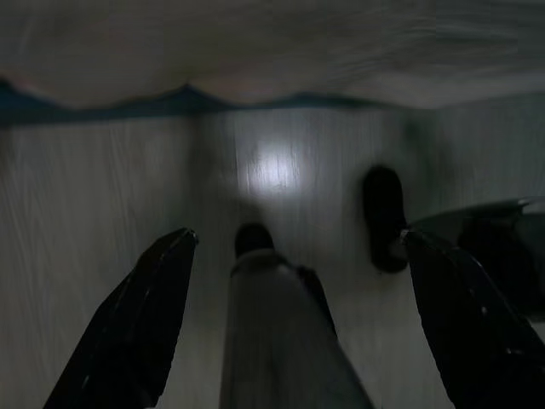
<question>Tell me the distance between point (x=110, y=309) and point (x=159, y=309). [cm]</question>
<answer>I'd say 1.1 centimetres.</answer>
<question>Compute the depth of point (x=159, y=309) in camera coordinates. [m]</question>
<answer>Somewhere near 0.080 metres.</answer>
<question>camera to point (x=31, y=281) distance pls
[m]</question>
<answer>It's about 0.566 metres away.</answer>
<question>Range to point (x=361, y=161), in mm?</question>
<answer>Depth: 608 millimetres.</answer>
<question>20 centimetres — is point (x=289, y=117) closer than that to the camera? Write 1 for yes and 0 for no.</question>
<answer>0</answer>
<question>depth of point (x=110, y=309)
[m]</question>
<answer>0.072 metres from the camera.</answer>
